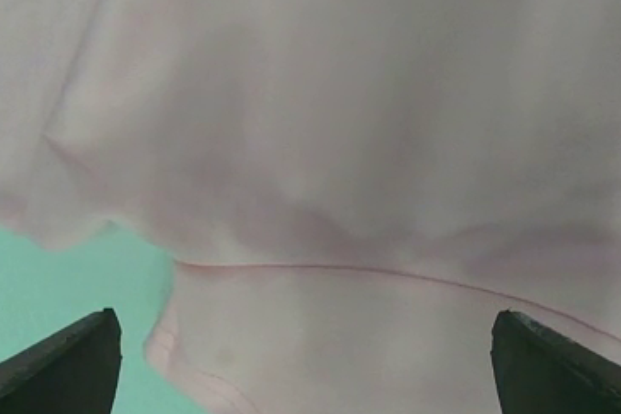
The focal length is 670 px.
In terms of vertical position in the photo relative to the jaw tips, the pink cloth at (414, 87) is further up.
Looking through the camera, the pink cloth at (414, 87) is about 21.4 centimeters away.
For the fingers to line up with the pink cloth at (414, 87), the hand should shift 3.5 centimeters right.
